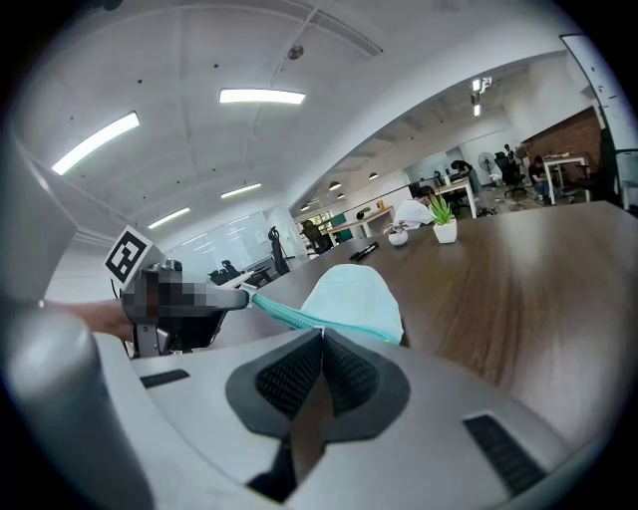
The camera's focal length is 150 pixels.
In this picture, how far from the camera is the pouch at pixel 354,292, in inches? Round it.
8in
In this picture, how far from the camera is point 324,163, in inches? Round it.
132in
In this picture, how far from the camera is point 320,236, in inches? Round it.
128in
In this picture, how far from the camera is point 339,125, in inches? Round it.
100in
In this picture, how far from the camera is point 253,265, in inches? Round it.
185in
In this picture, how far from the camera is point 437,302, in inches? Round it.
7in
